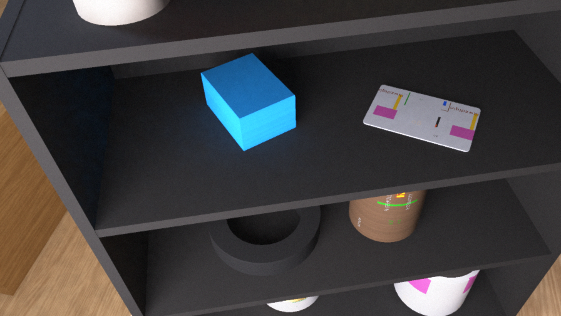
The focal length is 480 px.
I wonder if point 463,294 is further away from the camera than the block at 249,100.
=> yes
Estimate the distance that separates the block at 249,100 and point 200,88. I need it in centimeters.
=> 8.6
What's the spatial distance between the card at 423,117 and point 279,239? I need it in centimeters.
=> 19.2
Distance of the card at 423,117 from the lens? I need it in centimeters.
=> 40.0
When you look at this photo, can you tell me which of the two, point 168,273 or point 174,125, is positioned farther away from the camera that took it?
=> point 168,273
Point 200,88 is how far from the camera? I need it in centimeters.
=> 43.9
